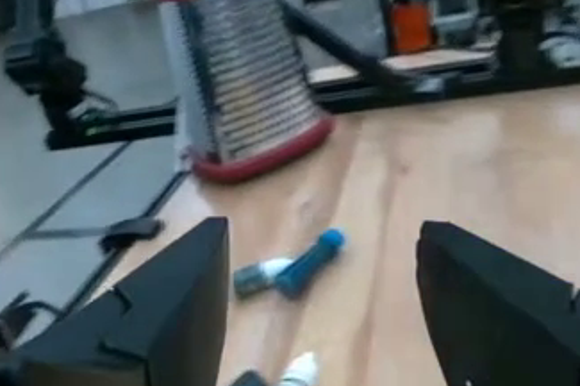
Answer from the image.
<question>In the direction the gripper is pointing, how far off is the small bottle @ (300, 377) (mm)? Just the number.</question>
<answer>155</answer>
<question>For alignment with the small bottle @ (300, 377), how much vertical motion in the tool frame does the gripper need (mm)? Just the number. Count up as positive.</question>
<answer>-178</answer>
